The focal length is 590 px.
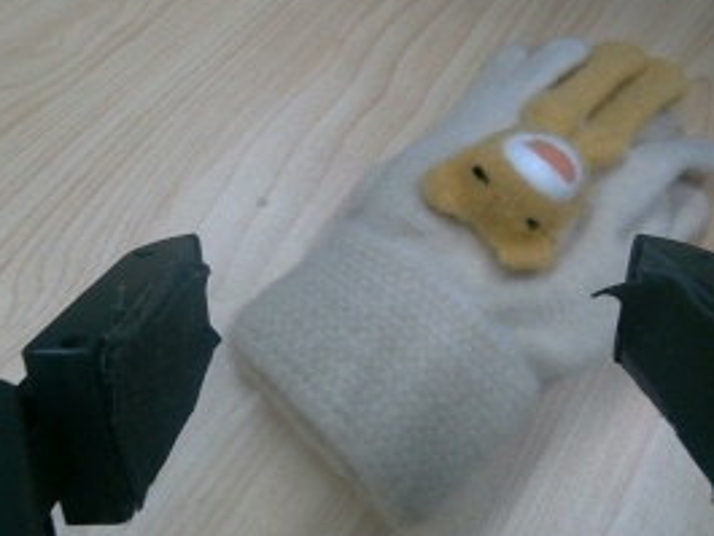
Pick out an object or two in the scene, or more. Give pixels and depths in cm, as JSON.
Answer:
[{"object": "glove", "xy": [437, 313], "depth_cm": 15.1}]

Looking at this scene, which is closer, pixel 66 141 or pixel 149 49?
pixel 66 141

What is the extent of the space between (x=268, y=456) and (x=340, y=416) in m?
0.039

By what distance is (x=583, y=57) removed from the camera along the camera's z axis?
22.2 cm

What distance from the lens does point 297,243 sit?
8.15 inches

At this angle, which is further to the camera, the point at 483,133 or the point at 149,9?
the point at 149,9

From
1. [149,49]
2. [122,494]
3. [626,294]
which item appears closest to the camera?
[122,494]

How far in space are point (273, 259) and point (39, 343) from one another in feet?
0.430

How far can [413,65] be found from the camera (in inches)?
9.90

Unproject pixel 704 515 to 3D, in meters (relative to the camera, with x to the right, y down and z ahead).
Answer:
(0.103, 0.073, 0.167)

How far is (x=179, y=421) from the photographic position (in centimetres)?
9.1

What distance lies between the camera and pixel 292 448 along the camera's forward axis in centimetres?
17.2

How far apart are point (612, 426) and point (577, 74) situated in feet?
0.419

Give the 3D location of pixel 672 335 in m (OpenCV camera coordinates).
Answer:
(0.048, 0.010, 0.087)

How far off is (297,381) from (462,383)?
0.137 ft

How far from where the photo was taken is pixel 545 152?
15.6 cm

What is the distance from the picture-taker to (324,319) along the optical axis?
0.152 meters

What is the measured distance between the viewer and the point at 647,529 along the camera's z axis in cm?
16.5
